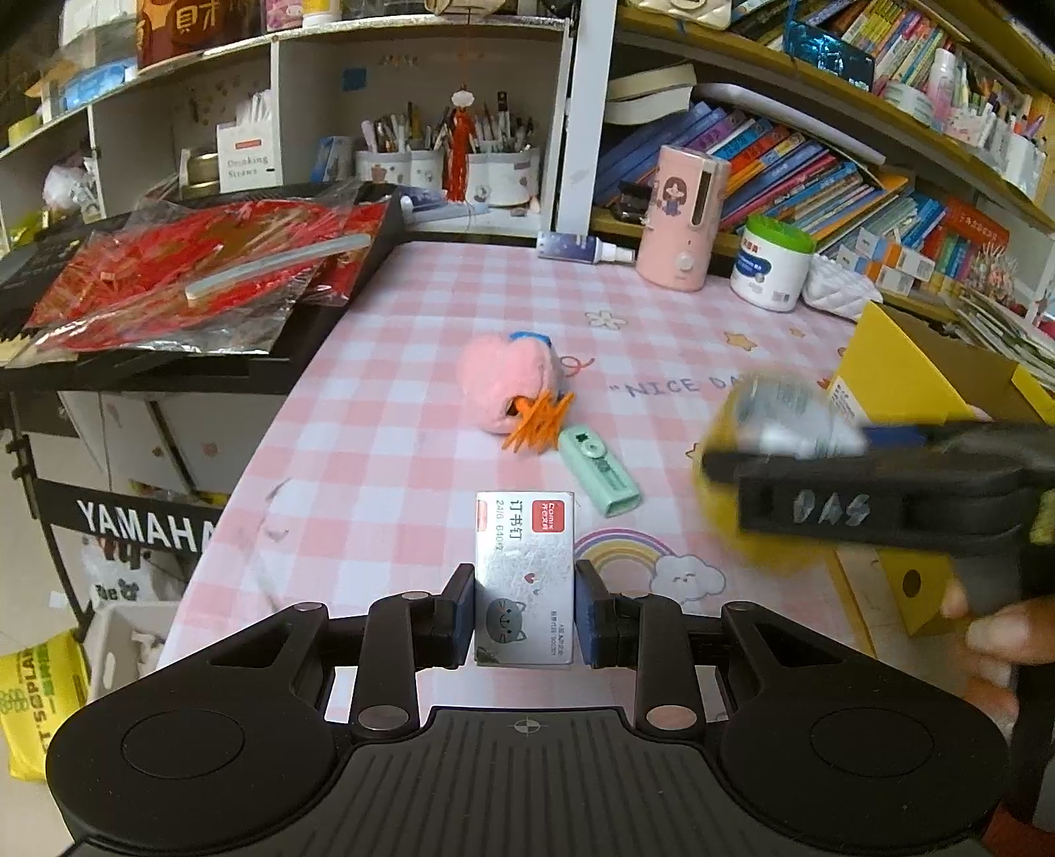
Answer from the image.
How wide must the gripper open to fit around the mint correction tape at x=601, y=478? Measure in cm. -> 2.8 centimetres
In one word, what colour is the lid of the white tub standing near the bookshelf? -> Green
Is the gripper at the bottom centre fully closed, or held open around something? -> held open around something
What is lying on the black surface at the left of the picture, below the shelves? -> red items in clear plastic packaging
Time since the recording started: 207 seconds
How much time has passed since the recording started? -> 207 seconds
